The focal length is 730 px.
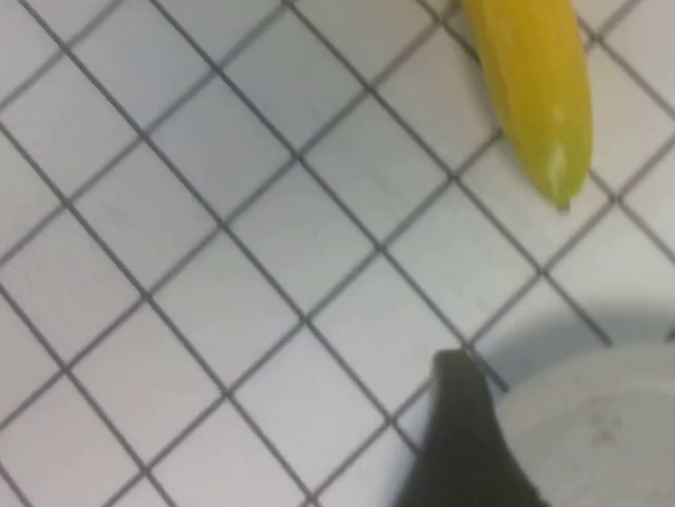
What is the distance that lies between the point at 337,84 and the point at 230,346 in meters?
0.116

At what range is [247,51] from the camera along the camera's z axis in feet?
1.020

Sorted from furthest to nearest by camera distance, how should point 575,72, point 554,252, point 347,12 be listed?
point 347,12, point 554,252, point 575,72

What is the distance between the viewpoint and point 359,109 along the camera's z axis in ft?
0.996

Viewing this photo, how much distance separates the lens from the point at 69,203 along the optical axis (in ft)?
0.989

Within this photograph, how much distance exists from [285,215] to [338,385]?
71 millimetres

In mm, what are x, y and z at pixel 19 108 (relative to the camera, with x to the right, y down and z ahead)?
(-133, -60, 311)

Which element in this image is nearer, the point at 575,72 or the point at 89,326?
the point at 575,72

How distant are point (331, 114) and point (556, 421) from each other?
149mm

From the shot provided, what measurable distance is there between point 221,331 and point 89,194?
3.12 inches

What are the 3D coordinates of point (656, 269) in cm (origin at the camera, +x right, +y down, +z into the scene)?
(12.3, 0.6, 28.6)

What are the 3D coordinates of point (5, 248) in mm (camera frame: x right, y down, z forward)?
(-134, -2, 299)

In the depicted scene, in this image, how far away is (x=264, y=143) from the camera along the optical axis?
0.303 m

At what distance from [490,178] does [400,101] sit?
0.049 metres

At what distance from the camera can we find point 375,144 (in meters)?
0.301

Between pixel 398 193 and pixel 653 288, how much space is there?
0.105 meters

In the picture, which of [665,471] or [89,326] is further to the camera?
[89,326]

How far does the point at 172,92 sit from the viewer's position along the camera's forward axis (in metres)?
0.309

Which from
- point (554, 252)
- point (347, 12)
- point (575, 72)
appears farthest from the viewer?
point (347, 12)

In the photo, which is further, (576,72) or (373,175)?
(373,175)

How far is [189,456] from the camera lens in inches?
10.96

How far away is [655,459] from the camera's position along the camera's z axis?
10.62 inches

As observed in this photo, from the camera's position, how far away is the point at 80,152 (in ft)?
1.003
